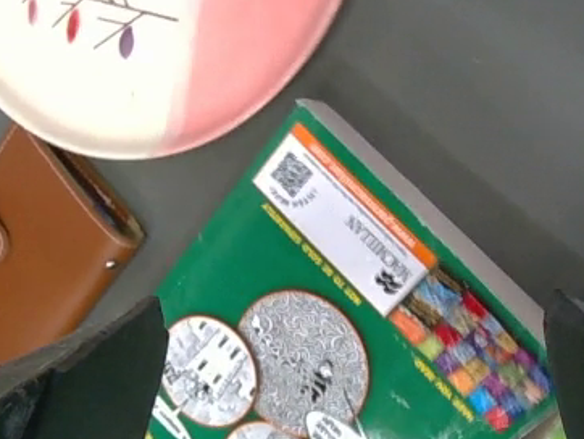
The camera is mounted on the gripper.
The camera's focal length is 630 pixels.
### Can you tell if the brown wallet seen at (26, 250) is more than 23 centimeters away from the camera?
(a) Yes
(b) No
a

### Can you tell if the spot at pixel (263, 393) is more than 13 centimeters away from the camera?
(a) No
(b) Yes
b

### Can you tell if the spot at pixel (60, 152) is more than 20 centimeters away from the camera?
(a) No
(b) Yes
b

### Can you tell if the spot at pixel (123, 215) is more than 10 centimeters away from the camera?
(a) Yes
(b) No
a

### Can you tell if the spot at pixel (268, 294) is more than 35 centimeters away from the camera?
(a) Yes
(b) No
b

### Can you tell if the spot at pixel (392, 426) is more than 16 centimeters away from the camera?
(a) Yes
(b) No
a

